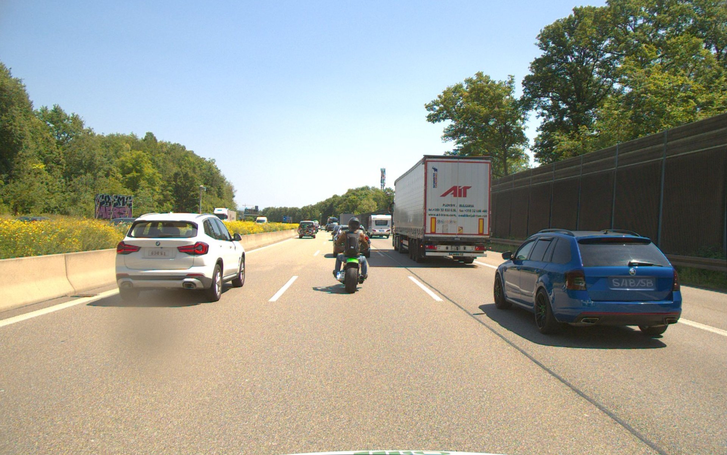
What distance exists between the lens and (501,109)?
2992 inches

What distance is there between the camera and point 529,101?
72.5 meters

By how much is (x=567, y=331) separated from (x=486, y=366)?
2.28 meters

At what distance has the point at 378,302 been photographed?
1238 centimetres

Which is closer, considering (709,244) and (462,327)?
(462,327)

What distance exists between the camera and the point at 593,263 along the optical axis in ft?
25.9

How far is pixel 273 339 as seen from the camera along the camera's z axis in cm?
824

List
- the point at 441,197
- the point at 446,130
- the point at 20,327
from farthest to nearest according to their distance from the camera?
1. the point at 446,130
2. the point at 441,197
3. the point at 20,327

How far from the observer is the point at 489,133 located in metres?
76.7

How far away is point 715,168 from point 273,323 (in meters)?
16.5

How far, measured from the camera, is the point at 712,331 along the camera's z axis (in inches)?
362

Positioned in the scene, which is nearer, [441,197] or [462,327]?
[462,327]

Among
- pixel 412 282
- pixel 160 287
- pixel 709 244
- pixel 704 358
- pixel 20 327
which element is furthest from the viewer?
pixel 709 244

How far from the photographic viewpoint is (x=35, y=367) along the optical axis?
646cm

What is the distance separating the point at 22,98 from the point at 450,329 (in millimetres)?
65548

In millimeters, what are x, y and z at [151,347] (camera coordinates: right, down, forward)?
(-2725, 1477, 7649)

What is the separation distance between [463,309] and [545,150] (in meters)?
67.2

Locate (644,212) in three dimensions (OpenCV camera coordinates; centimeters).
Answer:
(1089, -41, 2423)

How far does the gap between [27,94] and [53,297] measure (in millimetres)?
60416

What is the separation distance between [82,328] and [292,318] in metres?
3.15

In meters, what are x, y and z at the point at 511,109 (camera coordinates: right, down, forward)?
(17.63, -13.52, 75.81)

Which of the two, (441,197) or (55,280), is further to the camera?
(441,197)

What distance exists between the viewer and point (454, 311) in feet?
36.4
